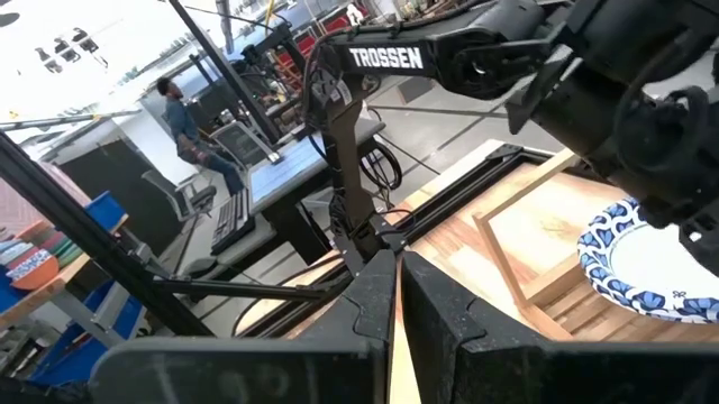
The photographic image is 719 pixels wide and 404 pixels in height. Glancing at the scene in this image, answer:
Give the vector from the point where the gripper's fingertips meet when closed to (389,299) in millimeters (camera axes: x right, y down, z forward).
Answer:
(-6, 0, -37)

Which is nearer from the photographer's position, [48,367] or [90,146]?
[48,367]

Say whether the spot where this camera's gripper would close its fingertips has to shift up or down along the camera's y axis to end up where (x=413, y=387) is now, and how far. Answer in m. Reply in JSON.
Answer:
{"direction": "down", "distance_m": 0.224}

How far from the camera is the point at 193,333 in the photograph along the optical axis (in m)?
0.682

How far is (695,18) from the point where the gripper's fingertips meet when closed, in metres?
0.202

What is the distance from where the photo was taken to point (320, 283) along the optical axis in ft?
2.480

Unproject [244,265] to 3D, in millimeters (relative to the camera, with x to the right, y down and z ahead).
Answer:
(-354, 177, 1073)

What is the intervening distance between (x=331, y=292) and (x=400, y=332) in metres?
0.206

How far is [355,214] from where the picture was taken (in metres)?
0.683

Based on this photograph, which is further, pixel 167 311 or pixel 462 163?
pixel 462 163

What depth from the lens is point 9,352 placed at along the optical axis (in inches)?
124.00

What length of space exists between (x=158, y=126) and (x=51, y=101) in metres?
1.048

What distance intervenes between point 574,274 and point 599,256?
5.2cm

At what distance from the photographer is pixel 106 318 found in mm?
2203

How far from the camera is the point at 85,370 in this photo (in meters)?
2.216

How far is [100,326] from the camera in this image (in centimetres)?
211.4

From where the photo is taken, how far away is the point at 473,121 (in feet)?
12.349

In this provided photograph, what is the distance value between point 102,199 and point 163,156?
1.838 m

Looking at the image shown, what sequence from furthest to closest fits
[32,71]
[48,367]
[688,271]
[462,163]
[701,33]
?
[32,71], [48,367], [462,163], [688,271], [701,33]

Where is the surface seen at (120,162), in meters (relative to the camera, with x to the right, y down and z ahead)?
(-2.837, -0.505, 4.204)

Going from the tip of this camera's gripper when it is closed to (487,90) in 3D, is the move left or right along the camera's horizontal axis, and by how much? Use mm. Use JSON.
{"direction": "right", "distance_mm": 83}

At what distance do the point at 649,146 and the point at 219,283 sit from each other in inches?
26.12

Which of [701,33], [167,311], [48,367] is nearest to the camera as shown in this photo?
[701,33]

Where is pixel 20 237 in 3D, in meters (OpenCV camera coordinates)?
(-2.079, 0.193, 2.181)

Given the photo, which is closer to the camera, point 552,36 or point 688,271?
point 552,36

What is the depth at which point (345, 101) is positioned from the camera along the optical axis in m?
0.465

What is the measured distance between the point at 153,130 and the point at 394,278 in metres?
5.241
